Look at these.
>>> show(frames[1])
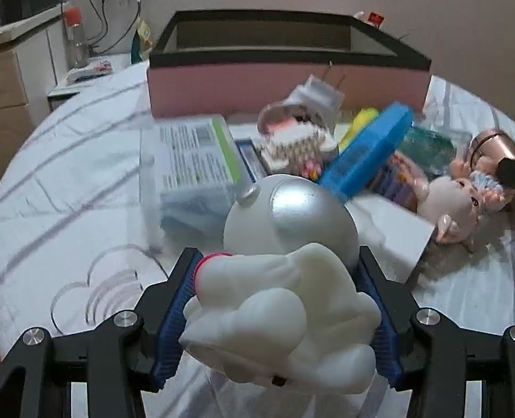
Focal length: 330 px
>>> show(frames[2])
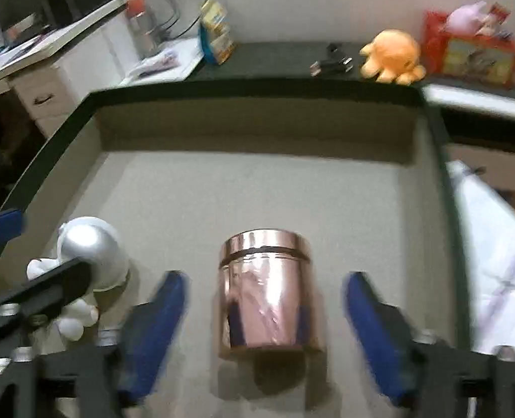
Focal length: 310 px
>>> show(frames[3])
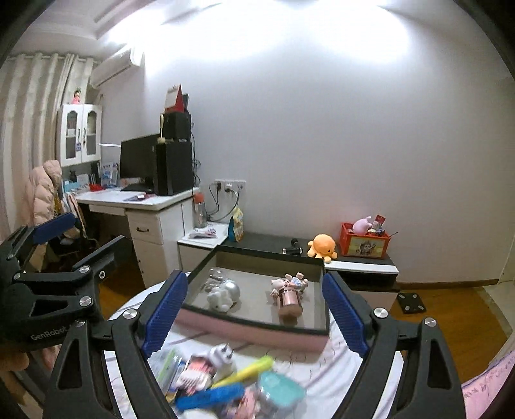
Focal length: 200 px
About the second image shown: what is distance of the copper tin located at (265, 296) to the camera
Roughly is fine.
approximately 12 centimeters
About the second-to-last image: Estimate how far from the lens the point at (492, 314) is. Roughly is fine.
approximately 13 centimeters
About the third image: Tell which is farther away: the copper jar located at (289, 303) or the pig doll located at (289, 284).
the pig doll
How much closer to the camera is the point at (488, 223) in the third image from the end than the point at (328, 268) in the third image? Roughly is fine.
88 centimeters
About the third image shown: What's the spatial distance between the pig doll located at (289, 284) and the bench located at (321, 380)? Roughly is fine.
approximately 21 centimeters
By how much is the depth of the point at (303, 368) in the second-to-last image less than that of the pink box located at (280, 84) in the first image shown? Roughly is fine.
14 centimeters
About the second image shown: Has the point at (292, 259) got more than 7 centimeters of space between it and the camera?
yep
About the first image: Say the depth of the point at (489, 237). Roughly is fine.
approximately 18 centimeters
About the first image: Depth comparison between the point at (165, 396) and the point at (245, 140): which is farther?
the point at (245, 140)
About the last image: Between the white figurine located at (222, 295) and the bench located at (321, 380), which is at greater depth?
the white figurine
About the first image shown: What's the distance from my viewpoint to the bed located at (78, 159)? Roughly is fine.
approximately 22 centimeters
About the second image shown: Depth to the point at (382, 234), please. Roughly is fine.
approximately 18 centimeters
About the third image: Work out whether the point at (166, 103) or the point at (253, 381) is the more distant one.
the point at (166, 103)
